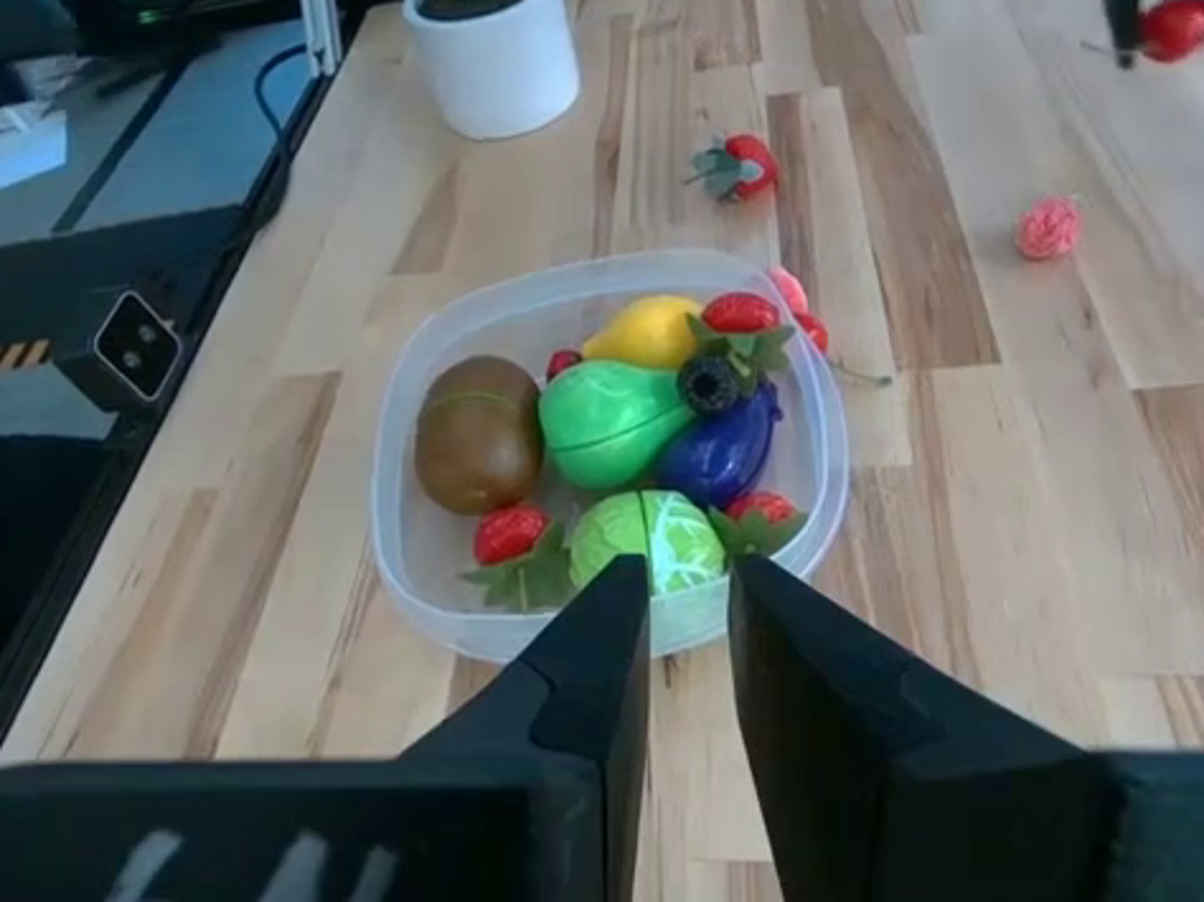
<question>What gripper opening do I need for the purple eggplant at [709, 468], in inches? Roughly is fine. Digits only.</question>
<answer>1</answer>
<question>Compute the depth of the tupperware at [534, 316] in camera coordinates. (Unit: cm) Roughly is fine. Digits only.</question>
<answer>40</answer>
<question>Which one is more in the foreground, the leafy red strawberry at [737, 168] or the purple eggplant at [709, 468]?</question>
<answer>purple eggplant</answer>
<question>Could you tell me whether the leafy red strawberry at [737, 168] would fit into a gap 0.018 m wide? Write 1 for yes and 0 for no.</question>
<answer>0</answer>
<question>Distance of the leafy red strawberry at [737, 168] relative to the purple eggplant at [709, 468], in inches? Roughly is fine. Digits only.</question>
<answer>8</answer>
